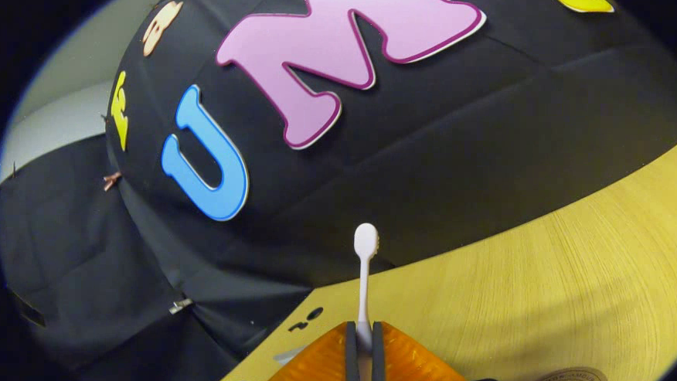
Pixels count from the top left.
Camera distance of the spot at pixel (253, 101)? [inches]
Answer:
15.4
When you look at this photo, can you tell me which of the two, the spot at pixel (499, 366) or the spot at pixel (327, 178), is positioned farther away from the camera that took it?
Answer:
spot at pixel (327, 178)
Can you tell if the spot at pixel (481, 295) is more than 23in away from the camera? Answer yes or no.
Answer:
No.
What's the distance to the spot at pixel (286, 34) from the camera position? [inches]
Answer:
12.3
How much distance lies between the spot at pixel (286, 34) and the spot at pixel (491, 137), point to point? [inches]
Answer:
13.6
Looking at this photo, what's the depth of the spot at pixel (193, 75)? [inches]
Answer:
16.4
Work out how far the spot at pixel (327, 178) is from the spot at pixel (481, 295). [inches]
Answer:
12.3
Estimate the camera's range to the spot at pixel (491, 137). [inches]
Answer:
11.1
